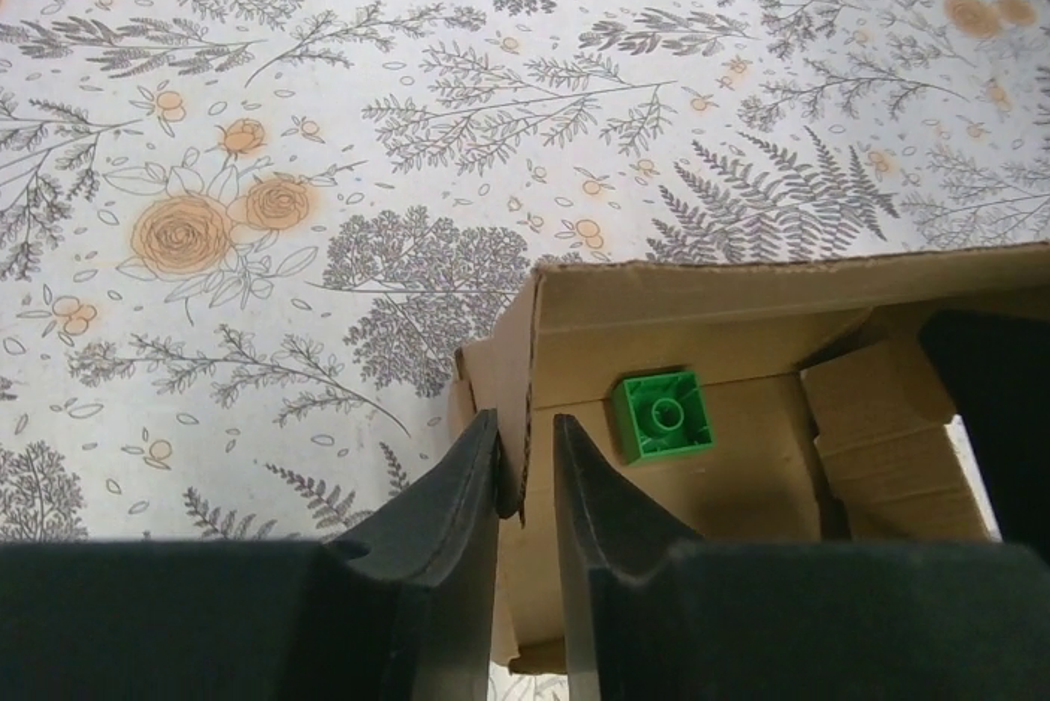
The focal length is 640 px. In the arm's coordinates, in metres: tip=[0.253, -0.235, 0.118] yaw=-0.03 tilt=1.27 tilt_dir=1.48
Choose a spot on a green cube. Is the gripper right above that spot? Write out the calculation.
Green cube: pixel (657, 402)
Going straight down, the gripper lands at: (481, 506)
Error right in the image ≈ 0.067 m
Error up in the image ≈ 0.039 m
Image right, in the arm's axes = (cos(yaw), sin(yaw)) = (cos(-0.03), sin(-0.03)) = (1.000, -0.030)
Image up, in the arm's axes = (-sin(yaw), cos(yaw)) = (0.030, 1.000)
Move = error right × image right + error up × image up = 0.067 × (1.000, -0.030) + 0.039 × (0.030, 1.000) = (0.068, 0.037) m
New position = tip + move = (0.253, -0.235) + (0.068, 0.037) = (0.321, -0.198) m
Length of the move = √(0.068² + 0.037²) = 0.077 m
Lined up (within 0.02 m)? 0.077 ≥ 0.02, so no
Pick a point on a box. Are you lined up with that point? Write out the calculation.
Box: pixel (829, 465)
Going straight down, the gripper lands at: (481, 506)
Error right in the image ≈ 0.147 m
Error up in the image ≈ 0.019 m
Image right, in the arm's axes = (cos(yaw), sin(yaw)) = (cos(-0.03), sin(-0.03)) = (1.000, -0.030)
Image up, in the arm's axes = (-sin(yaw), cos(yaw)) = (0.030, 1.000)
Move = error right × image right + error up × image up = 0.147 × (1.000, -0.030) + 0.019 × (0.030, 1.000) = (0.148, 0.015) m
New position = tip + move = (0.253, -0.235) + (0.148, 0.015) = (0.401, -0.220) m
Length of the move = √(0.148² + 0.015²) = 0.149 m
Lined up (within 0.02 m)? 0.149 ≥ 0.02, so no
